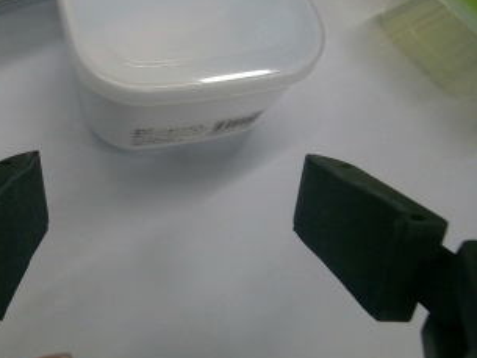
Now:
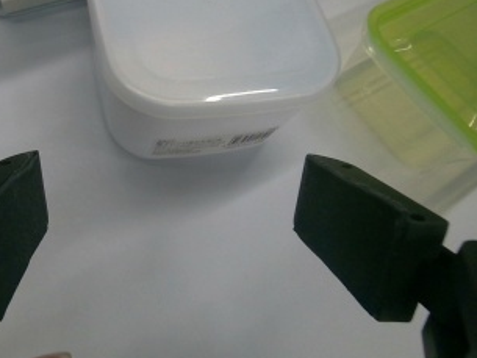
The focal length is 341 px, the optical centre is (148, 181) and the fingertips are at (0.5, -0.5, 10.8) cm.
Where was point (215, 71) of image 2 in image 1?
[190, 53]
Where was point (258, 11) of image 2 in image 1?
out of view
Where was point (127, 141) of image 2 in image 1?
[105, 132]
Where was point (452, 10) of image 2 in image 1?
out of view
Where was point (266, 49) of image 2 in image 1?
[245, 27]
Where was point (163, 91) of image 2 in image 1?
[135, 78]
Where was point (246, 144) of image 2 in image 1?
[231, 130]
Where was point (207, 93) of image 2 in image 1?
[182, 77]
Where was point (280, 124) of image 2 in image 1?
[267, 106]
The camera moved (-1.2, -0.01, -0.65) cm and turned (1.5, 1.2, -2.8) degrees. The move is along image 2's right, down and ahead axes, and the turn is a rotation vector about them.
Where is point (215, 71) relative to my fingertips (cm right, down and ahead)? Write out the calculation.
Same point in image 1: (190, 53)
Lens distortion: small
With the camera's turn undone = (190, 53) rotated by (-1.5, -1.2, 2.8) degrees = (188, 65)
Parallax in x = 188 - 215 = -27 px
Pixels from centre = 188 - 148 = 40 px
Depth = (focal length * move right - pixels from centre * move ahead) / parallax = (341 * (-1.2) - 40 * (-0.65)) / (-27) = (-409.2 - (-26)) / (-27) = -383.2 / (-27) = 14.2 cm
Right of the camera = (x - centre x) * depth / focal length = (215 - 148) * 14.2 / 341 = 2.8 cm
Down from the camera = (y - centre y) * depth / focal length = (71 - 181) * 14.2 / 341 = -4.6 cm
From the fingertips = (right, down, depth) - fingertips = (2.8, -4.6, 14.2) - (0.5, -0.5, 10.8) = (2.3, -4.1, 3.4) cm
Would the fingertips close on that exact spot? no
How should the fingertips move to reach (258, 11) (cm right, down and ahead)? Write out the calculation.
Same point in image 1: out of view, so can't triangulate
Estimated depth: about 16.2 cm
Right of the camera = (x - centre x) * depth / focal length = (258 - 148) * 16.2 / 341 = 5.2 cm
Down from the camera = (y - centre y) * depth / focal length = (11 - 181) * 16.2 / 341 = -8.1 cm
From the fingertips = (right, down, depth) - fingertips = (5.2, -8.1, 16.2) - (0.5, -0.5, 10.8) = (4.7, -7.6, 5.4) cm
Would the fingertips close on that exact spot? no
